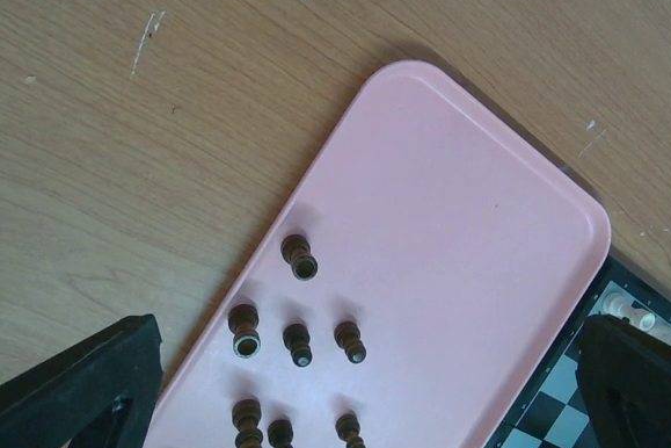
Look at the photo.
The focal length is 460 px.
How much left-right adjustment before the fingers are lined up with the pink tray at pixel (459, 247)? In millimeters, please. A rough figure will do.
From here, 59mm to the right.
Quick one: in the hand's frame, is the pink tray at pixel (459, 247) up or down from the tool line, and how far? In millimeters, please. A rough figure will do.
Go 93mm down.
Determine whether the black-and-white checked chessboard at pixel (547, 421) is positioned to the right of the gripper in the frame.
yes
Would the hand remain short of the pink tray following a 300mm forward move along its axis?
no
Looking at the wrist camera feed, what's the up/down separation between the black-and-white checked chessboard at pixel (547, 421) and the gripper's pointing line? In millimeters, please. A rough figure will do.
About 236mm down.
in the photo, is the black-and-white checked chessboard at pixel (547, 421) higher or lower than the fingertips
In the photo, the black-and-white checked chessboard at pixel (547, 421) appears lower than the fingertips.
